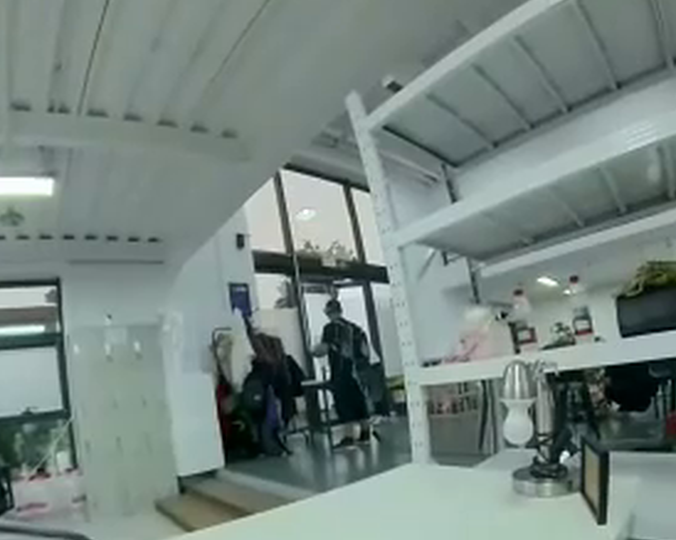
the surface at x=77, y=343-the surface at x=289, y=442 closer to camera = the surface at x=77, y=343
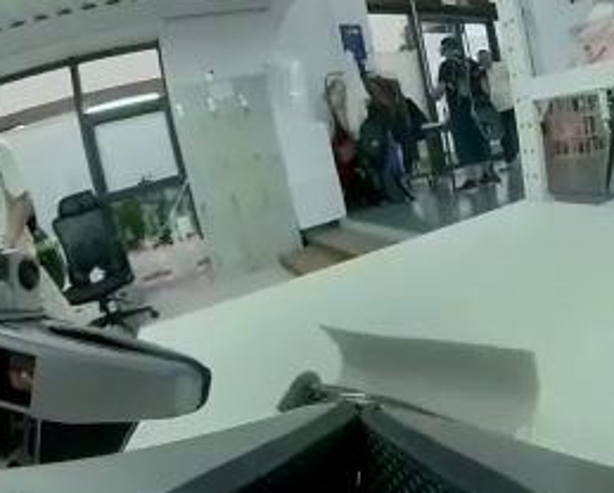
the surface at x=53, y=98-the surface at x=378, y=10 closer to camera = the surface at x=53, y=98
